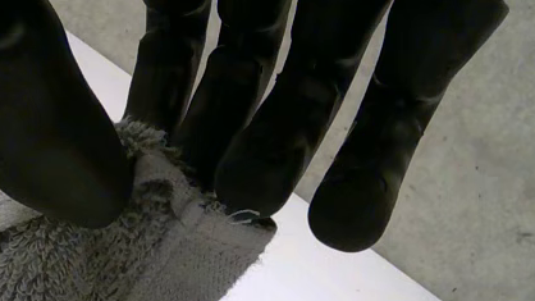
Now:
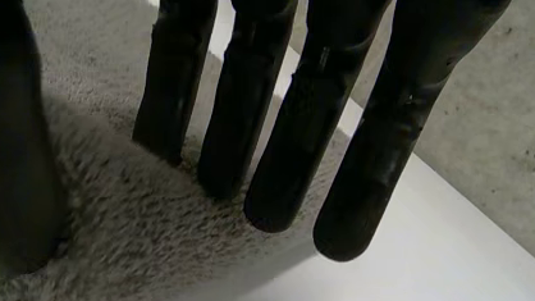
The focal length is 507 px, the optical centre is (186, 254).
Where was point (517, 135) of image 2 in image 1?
[331, 137]
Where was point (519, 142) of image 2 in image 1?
[333, 144]
